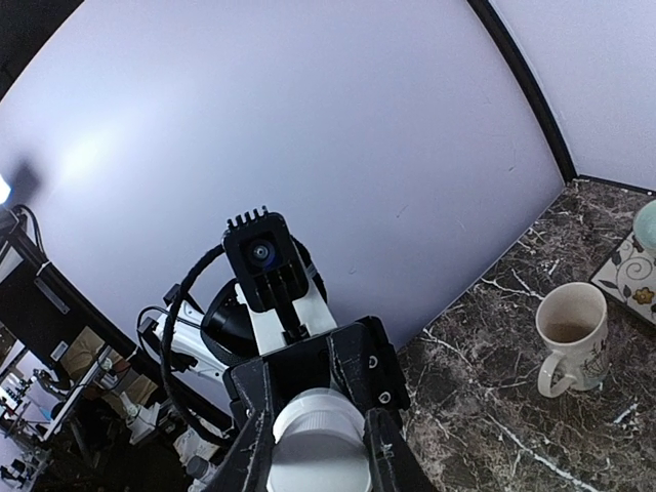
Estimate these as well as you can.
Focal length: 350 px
Suppose someone mistakenly exchanged the positions of the mug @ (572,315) and the white cap @ (320,451). Would the white cap @ (320,451) end up on the right or left of the mug from this camera's view?
[A] left [B] right
B
To back off from the mug, should the gripper head left or right in the camera's view?
[A] left [B] right
A
